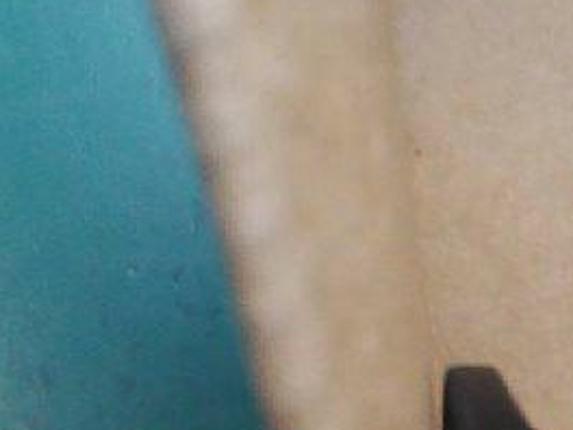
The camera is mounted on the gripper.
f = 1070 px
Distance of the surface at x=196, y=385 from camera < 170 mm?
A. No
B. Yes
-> A
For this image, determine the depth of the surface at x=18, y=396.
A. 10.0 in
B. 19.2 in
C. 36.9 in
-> A
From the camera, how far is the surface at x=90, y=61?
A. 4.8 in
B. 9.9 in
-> B
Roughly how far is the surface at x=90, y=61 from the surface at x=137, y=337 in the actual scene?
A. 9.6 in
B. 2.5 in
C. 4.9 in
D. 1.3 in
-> B
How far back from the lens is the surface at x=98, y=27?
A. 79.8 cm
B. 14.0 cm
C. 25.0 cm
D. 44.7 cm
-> C
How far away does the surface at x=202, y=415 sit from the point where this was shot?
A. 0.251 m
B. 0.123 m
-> A
